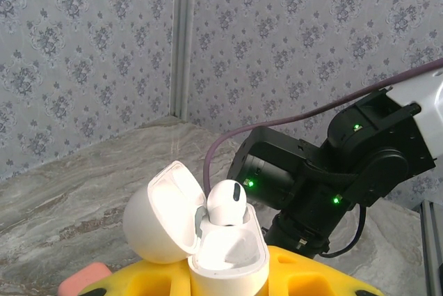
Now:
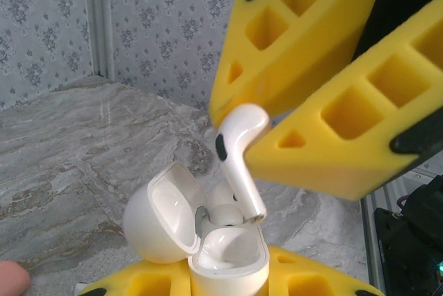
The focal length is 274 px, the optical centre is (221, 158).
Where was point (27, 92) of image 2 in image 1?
[119, 129]
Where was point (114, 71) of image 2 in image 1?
[186, 112]
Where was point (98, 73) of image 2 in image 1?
[173, 114]
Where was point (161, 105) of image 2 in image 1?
[225, 144]
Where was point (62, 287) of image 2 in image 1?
hidden
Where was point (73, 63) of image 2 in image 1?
[155, 105]
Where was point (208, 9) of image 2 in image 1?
[274, 62]
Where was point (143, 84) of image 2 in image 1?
[210, 124]
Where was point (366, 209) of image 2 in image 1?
[430, 263]
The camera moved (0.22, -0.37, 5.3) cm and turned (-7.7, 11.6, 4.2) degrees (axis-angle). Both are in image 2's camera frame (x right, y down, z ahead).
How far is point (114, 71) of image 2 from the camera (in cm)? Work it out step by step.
In image 1: (186, 112)
Lens distortion: small
Without the rotation = (186, 112) rotated by (7.7, -11.6, -4.2) degrees = (120, 75)
Disparity in x = 120 − 114 = 6 px, too small to triangulate
Depth by eye ≈ 80.7 cm
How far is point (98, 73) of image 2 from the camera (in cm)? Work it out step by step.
In image 1: (173, 114)
Lens distortion: small
Without the rotation = (173, 114) rotated by (7.7, -11.6, -4.2) degrees = (105, 77)
Disparity in x = 105 − 98 = 7 px, too small to triangulate
Depth by eye ≈ 78.5 cm
